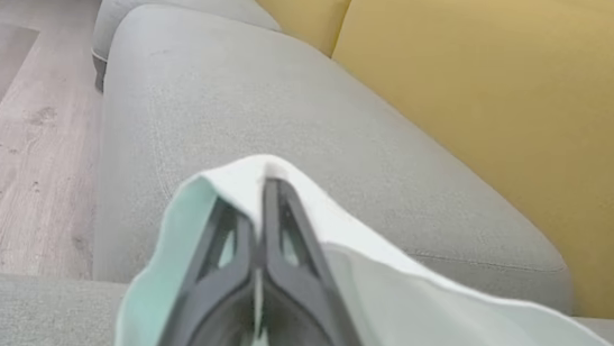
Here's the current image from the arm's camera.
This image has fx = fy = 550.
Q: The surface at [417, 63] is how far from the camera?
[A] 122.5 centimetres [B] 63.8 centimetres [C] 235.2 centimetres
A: [A] 122.5 centimetres
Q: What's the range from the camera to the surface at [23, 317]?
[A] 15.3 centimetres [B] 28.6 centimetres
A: [B] 28.6 centimetres
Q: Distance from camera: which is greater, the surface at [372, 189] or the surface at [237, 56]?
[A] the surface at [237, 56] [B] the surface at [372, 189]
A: [A] the surface at [237, 56]
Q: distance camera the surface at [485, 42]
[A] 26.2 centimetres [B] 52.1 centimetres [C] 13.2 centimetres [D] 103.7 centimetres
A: [D] 103.7 centimetres
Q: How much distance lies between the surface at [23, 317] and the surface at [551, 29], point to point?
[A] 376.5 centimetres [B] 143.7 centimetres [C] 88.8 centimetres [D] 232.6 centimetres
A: [C] 88.8 centimetres
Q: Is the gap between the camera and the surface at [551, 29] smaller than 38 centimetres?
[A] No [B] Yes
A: [A] No
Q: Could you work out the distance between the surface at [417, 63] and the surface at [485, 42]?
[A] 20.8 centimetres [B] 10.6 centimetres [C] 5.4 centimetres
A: [A] 20.8 centimetres
